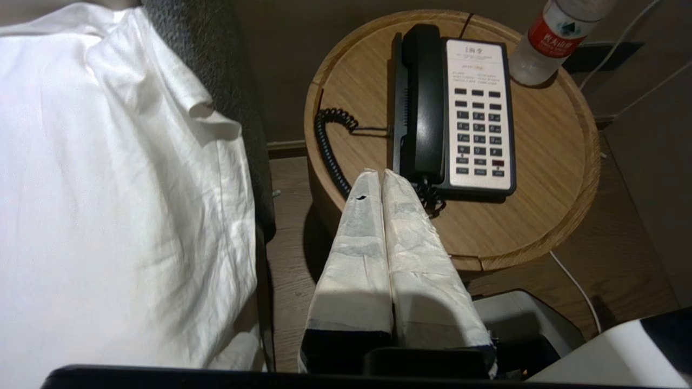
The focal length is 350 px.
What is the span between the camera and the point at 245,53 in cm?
67.4

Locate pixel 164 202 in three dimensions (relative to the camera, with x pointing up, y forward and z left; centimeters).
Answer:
(-0.3, 34.1, 18.0)

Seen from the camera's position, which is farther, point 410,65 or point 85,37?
point 410,65

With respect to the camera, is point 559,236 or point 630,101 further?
point 630,101

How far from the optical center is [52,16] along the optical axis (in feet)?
1.11

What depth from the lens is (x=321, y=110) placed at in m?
0.47

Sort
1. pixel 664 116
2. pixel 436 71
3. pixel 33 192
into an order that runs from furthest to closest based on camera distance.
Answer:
pixel 664 116
pixel 436 71
pixel 33 192

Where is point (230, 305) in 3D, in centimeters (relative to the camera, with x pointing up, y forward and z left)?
(-12.0, 39.2, 13.2)

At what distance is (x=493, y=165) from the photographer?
43.2 centimetres

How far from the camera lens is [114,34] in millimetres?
335

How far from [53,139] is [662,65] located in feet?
4.21

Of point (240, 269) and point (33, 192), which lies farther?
point (240, 269)

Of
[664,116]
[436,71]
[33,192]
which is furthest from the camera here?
[664,116]

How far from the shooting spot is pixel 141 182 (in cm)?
33.1

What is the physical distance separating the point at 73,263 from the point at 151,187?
91 millimetres

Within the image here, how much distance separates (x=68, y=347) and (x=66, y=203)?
0.12 metres

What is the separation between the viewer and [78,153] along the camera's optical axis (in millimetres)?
315

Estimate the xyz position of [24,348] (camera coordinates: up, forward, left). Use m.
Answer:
(-0.124, 0.288, 0.270)

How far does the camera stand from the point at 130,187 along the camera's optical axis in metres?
0.33

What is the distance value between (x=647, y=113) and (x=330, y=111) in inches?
43.02

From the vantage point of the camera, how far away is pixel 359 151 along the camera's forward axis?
467 mm

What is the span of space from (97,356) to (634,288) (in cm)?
136.1

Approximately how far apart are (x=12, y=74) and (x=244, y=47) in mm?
397
